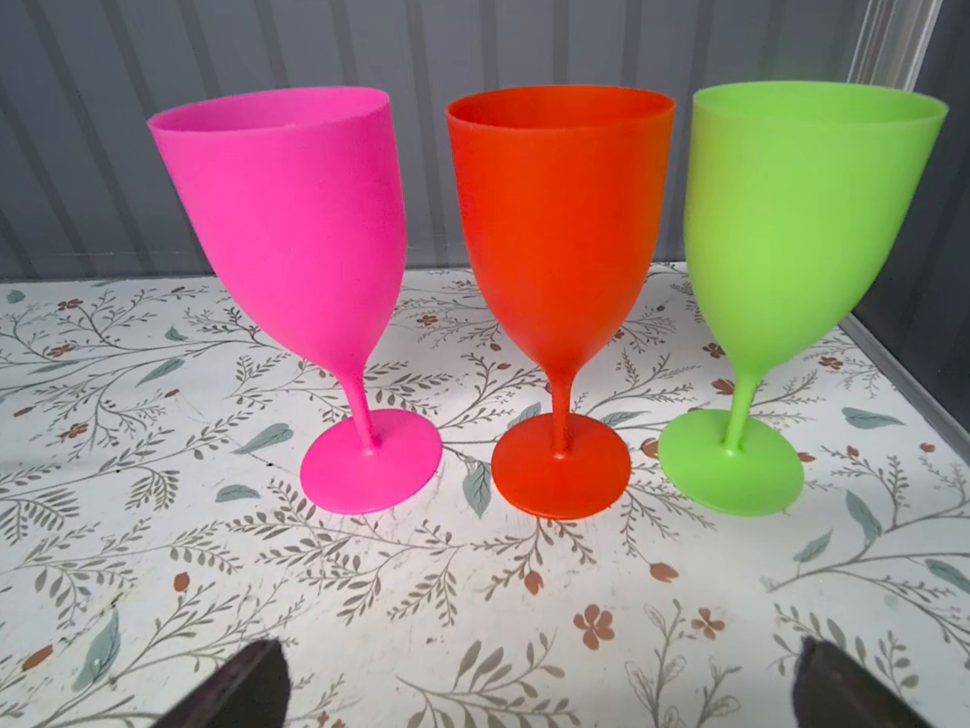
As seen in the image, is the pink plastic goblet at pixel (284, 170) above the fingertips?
yes
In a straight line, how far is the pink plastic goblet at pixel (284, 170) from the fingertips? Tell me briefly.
roughly 158 mm
